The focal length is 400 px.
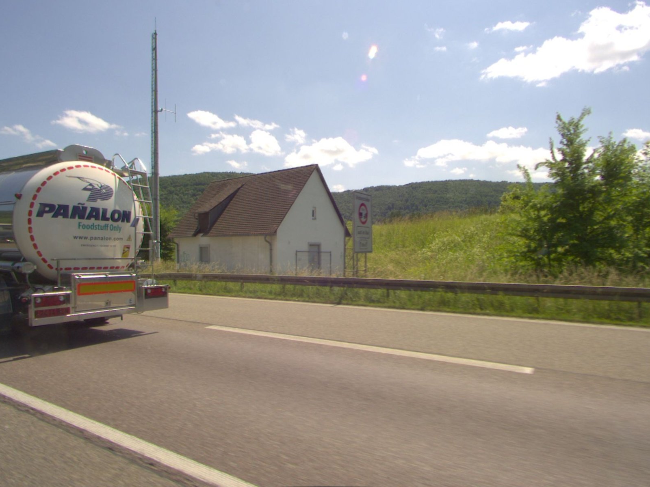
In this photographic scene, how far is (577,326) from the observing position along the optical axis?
8.58m

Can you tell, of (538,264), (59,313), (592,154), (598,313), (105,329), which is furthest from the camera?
(538,264)

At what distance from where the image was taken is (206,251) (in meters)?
26.5

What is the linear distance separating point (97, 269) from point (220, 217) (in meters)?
19.8

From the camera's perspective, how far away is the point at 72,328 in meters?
8.09

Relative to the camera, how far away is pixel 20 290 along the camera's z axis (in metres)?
7.20

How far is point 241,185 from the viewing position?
28257 mm

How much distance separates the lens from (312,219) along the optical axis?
81.7ft

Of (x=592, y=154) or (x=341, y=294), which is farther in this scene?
(x=592, y=154)

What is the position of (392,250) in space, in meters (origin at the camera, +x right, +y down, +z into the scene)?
(4.70, 0.46, 28.03)

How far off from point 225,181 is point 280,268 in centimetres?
1087

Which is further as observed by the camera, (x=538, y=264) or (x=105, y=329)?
(x=538, y=264)

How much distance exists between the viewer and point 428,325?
28.0ft

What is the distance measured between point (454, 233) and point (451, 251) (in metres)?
2.23

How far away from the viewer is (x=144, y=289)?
283 inches

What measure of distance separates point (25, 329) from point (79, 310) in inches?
113

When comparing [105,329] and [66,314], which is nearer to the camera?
[66,314]

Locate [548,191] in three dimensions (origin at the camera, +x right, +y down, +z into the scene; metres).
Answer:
(7.69, -1.73, 13.83)

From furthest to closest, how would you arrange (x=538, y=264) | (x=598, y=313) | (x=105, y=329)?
(x=538, y=264) > (x=598, y=313) > (x=105, y=329)

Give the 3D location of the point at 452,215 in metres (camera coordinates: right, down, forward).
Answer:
(8.39, -1.78, 26.44)

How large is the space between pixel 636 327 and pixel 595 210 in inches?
265

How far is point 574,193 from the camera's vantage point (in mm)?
13479

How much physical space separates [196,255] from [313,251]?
8234 millimetres
